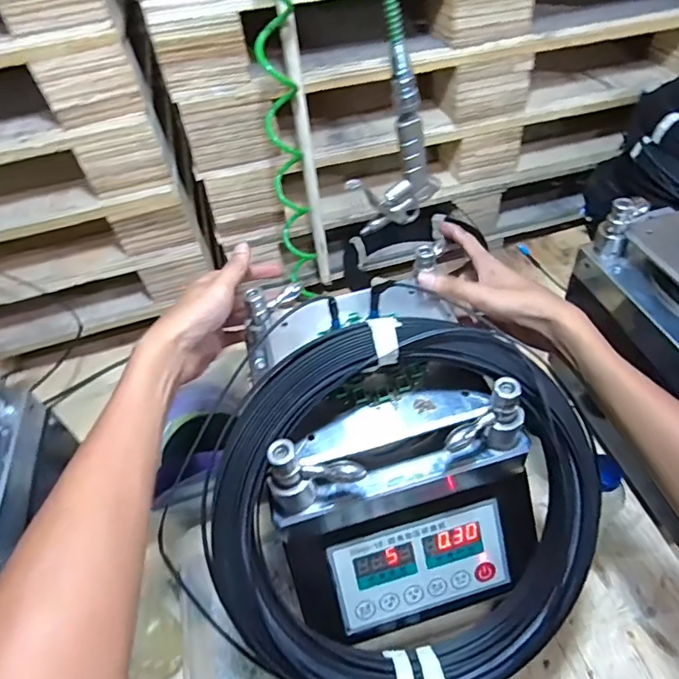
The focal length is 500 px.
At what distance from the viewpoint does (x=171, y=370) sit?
0.396 meters

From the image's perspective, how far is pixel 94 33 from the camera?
646mm

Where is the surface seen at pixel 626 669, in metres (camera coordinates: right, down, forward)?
(0.284, 0.325, 0.501)

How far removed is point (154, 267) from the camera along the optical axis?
0.931 m

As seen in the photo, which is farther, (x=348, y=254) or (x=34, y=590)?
(x=348, y=254)

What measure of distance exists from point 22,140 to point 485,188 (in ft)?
2.557

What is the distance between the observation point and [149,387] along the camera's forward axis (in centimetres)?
36.9

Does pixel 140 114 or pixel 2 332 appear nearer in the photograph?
pixel 140 114

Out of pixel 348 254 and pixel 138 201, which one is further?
pixel 348 254

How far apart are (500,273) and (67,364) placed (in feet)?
2.365

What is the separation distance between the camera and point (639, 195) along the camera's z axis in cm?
79.7

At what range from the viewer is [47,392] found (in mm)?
808

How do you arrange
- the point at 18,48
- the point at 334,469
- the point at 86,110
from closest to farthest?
1. the point at 334,469
2. the point at 18,48
3. the point at 86,110

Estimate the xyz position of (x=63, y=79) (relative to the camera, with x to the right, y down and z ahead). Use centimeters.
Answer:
(-37.6, -35.5, 67.0)

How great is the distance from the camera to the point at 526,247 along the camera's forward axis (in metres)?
0.919

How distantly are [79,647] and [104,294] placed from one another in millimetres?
931

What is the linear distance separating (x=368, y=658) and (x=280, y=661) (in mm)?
83

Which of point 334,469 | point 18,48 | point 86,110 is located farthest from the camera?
point 86,110

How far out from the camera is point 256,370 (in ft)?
1.636

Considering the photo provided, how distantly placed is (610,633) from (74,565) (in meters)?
0.522

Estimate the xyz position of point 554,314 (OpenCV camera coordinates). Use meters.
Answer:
(0.188, -0.023, 0.425)

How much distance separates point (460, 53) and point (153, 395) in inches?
27.90

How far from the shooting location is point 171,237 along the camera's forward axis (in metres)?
0.890
